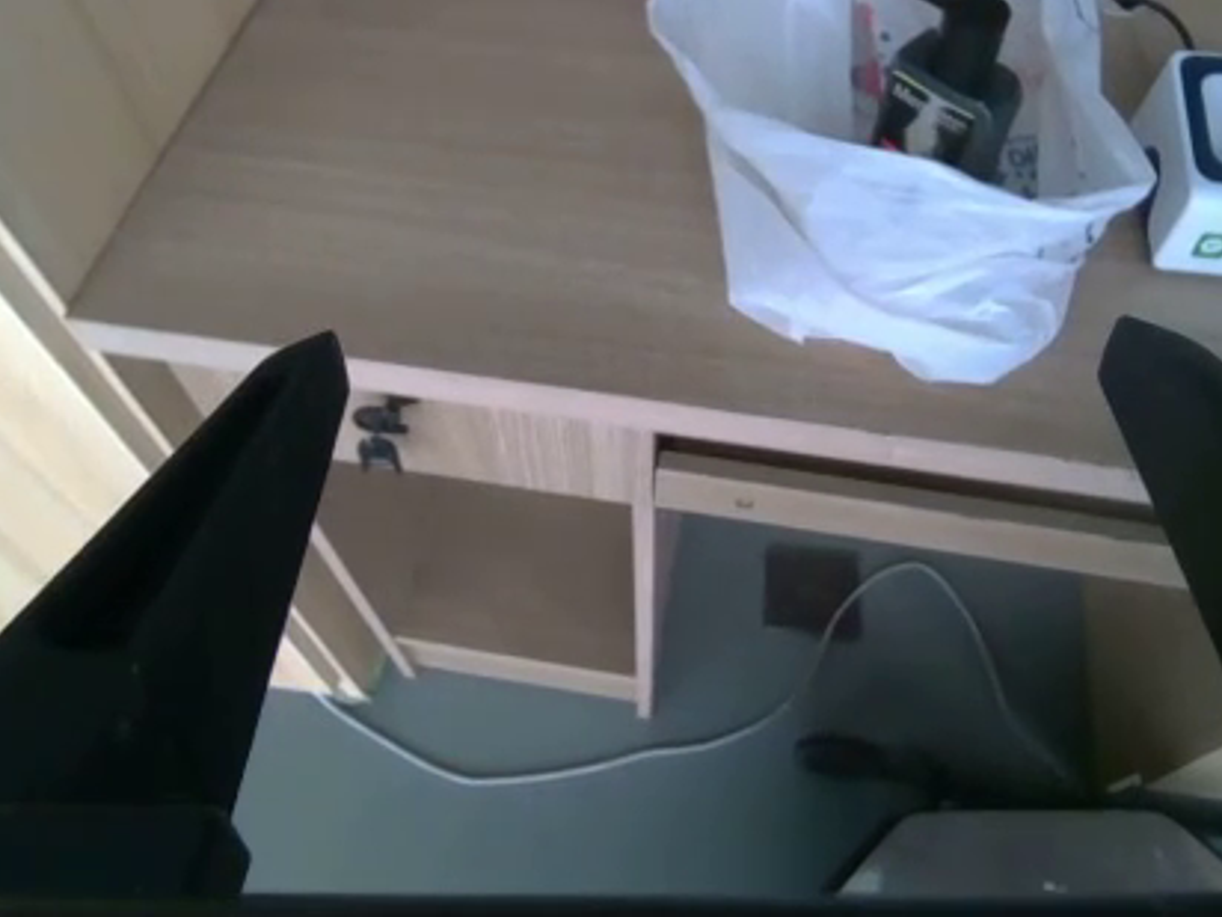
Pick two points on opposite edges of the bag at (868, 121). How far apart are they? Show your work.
Real span ≈ 21.8 cm
Opposite edges: (711, 166), (1097, 58)
Span in pixels = √((1097 - 711)² + (166 - 58)²) = 401 px
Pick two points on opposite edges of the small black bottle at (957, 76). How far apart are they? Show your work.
Real span ≈ 6.1 cm
Opposite edges: (897, 57), (1018, 96)
Span in pixels = √((1018 - 897)² + (96 - 57)²) = 127 px
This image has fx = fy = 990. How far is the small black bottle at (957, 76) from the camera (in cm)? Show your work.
Depth = focal length · real span / span in pixels = 990 · 6.1 / 127 = 47.6 cm
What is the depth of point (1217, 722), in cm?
84.2
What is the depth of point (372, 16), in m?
0.658
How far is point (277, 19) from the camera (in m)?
0.655
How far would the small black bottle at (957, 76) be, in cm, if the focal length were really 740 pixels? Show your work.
Depth = focal length · real span / span in pixels = 740 · 6.1 / 127 = 35.5 cm
